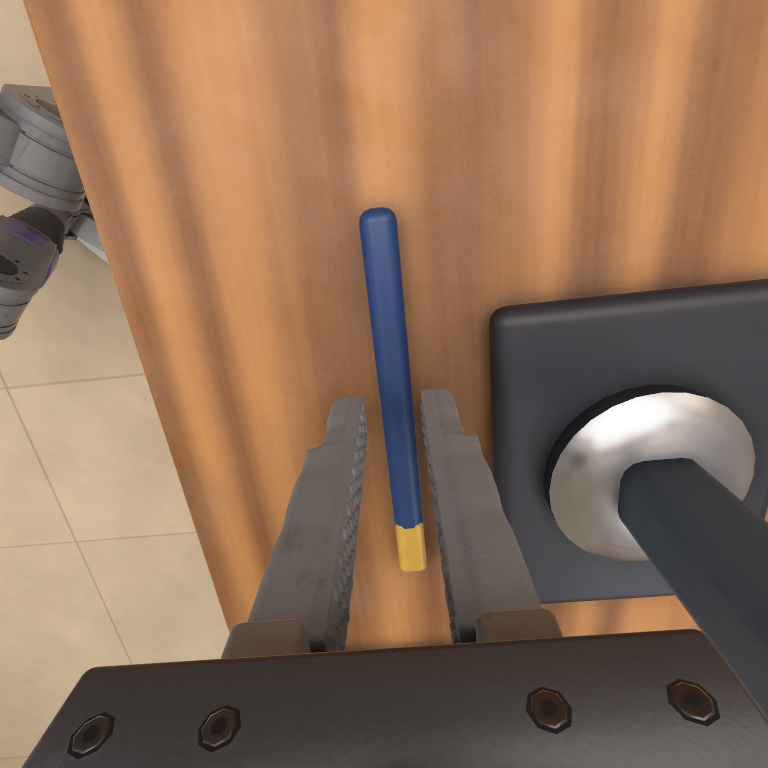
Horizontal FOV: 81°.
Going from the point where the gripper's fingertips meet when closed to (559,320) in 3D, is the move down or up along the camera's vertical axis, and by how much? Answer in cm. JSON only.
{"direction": "up", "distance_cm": 3.4}

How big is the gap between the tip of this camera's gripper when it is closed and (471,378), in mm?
41

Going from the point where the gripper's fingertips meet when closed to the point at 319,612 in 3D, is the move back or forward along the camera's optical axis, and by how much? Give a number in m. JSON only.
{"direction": "back", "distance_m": 0.091}

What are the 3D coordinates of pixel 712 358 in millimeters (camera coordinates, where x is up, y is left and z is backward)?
(10, -124, -168)

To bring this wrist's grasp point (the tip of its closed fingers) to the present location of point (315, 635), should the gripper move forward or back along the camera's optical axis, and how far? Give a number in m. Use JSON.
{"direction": "back", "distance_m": 0.095}

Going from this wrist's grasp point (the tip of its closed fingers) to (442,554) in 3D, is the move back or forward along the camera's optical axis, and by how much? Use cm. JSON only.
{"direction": "back", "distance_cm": 7.2}

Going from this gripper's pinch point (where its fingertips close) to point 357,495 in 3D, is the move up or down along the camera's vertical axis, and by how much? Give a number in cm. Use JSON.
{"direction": "down", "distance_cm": 1.9}

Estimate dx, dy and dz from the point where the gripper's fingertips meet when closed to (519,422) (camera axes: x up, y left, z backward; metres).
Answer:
(-0.005, -0.051, -0.012)

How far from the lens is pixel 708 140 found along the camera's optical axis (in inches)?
6.07

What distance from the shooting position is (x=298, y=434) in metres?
0.20

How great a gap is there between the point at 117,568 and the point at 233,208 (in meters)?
1.40

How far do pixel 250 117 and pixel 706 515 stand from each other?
19.8 cm

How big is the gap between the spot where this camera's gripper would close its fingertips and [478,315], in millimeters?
52

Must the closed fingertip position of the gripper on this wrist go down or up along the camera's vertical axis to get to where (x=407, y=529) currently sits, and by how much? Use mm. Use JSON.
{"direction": "down", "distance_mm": 56}

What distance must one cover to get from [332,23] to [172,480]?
1.17 metres

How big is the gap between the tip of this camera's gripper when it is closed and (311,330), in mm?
49

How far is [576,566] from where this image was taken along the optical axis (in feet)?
0.68

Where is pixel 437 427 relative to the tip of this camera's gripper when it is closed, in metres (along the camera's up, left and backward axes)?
(-0.002, -0.013, 0.033)

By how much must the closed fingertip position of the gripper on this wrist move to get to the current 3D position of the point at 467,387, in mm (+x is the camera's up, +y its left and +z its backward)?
(9, -32, -22)

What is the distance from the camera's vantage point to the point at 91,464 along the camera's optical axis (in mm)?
1118
